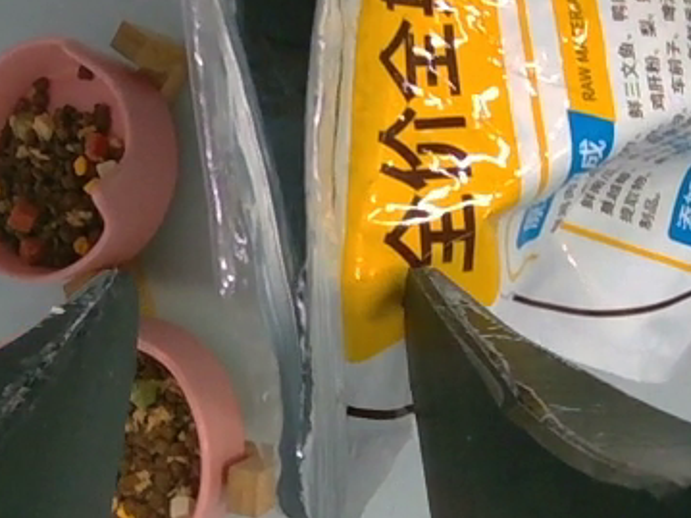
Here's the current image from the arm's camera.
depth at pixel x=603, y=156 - 16.6 centimetres
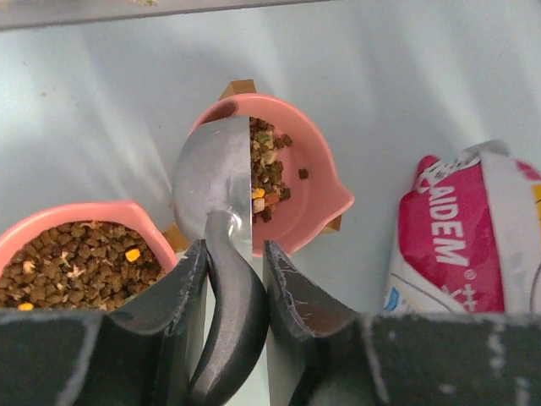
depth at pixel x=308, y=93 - 38.1 centimetres
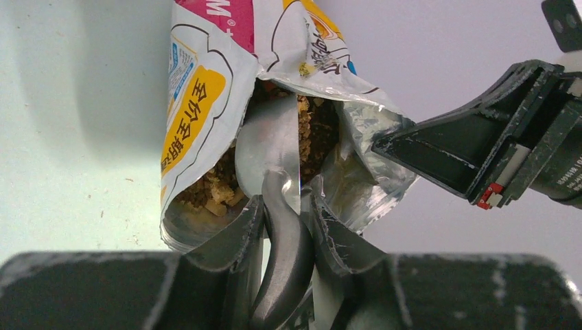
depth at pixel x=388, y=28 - 69.9 centimetres
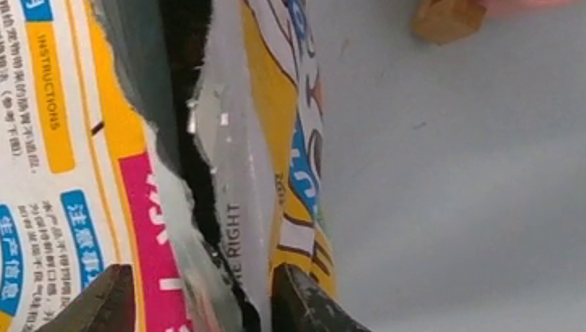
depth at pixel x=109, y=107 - 16.5 centimetres
